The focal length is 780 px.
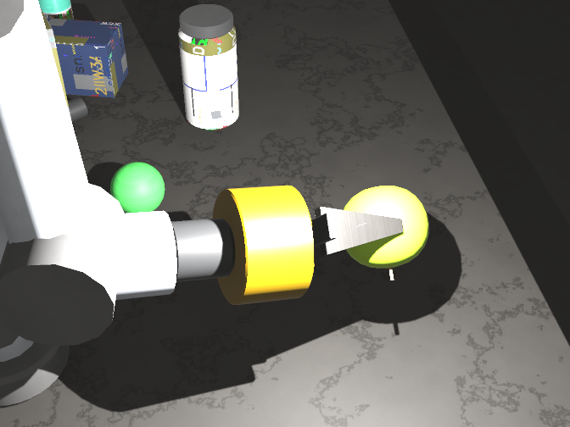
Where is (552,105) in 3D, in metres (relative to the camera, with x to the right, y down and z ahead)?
(0.926, -0.374, 2.698)

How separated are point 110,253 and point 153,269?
0.031 m

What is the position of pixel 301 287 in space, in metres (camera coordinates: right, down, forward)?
(0.012, 0.052, 0.548)

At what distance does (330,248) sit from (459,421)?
0.684ft

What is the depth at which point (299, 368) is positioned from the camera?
26.58 inches

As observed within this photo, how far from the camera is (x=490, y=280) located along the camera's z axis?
0.757 m

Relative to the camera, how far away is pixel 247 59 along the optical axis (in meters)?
1.080

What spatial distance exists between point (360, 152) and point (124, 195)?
287 millimetres

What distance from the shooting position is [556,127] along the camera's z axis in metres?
2.597

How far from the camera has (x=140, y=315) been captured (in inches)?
28.34

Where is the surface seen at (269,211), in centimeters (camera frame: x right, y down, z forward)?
(-1.1, -0.1, 53.3)

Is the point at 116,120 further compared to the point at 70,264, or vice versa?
the point at 116,120

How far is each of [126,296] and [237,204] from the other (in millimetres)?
96

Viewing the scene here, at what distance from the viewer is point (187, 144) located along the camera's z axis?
92.6 centimetres

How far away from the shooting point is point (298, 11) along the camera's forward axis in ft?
3.913

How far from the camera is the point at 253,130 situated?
3.117 feet

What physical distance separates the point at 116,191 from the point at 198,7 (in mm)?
248

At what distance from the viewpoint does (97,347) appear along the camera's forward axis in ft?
2.265

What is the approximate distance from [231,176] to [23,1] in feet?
1.553
